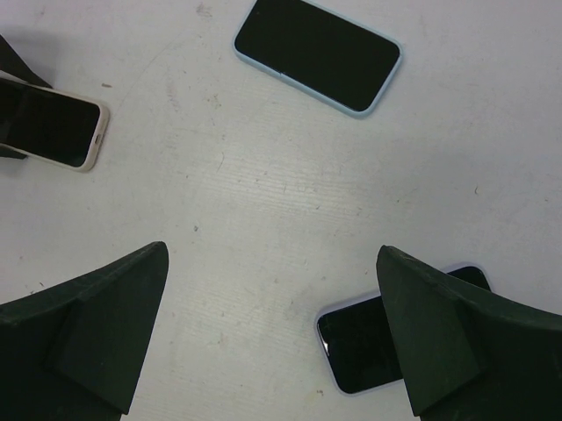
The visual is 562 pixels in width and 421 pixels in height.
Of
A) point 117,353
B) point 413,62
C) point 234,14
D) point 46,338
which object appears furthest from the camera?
point 234,14

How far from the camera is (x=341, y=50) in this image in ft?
1.022

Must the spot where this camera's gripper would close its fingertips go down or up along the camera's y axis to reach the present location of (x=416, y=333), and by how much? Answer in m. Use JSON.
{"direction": "down", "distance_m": 0.021}

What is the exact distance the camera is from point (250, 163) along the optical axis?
0.330 metres

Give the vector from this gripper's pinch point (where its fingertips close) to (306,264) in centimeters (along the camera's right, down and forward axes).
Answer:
(2.8, 3.1, 16.5)

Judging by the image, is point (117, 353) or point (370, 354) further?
point (370, 354)

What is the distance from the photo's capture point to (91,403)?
3.50 inches

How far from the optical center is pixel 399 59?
302mm

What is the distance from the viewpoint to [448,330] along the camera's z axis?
3.49 inches

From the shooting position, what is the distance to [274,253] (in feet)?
1.052

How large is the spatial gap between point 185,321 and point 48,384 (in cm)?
27.3

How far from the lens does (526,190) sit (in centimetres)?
28.6

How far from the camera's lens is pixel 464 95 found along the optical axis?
300mm

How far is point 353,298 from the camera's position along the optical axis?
0.305 meters

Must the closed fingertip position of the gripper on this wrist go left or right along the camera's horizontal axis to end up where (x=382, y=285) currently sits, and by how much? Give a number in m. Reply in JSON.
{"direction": "right", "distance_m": 0.046}

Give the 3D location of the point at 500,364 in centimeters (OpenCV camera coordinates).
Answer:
(4.4, 3.1, 6.8)

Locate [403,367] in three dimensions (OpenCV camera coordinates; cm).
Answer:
(4.4, 5.6, 12.0)

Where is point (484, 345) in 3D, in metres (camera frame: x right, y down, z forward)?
(0.044, 0.029, 0.074)

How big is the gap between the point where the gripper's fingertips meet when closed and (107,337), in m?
0.072

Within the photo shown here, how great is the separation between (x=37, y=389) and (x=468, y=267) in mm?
294

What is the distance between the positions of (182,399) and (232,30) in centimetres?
36.4

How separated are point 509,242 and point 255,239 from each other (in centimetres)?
21.9

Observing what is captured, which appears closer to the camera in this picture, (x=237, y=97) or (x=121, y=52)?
(x=237, y=97)

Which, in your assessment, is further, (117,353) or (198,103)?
(198,103)

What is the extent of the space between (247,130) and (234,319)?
18.0 centimetres

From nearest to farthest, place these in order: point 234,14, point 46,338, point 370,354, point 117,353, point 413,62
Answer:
point 46,338 < point 117,353 < point 370,354 < point 413,62 < point 234,14

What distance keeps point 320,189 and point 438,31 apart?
0.178 metres
